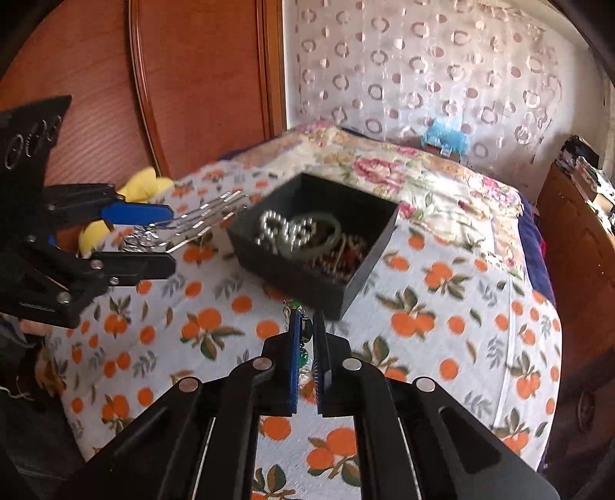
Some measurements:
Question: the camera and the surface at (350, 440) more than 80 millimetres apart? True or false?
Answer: true

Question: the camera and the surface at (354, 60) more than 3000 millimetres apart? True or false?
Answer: false

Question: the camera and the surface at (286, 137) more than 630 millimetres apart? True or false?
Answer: true

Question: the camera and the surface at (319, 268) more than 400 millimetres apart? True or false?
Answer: false

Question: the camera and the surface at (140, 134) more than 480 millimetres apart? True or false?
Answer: true

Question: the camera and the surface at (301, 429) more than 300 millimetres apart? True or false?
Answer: false

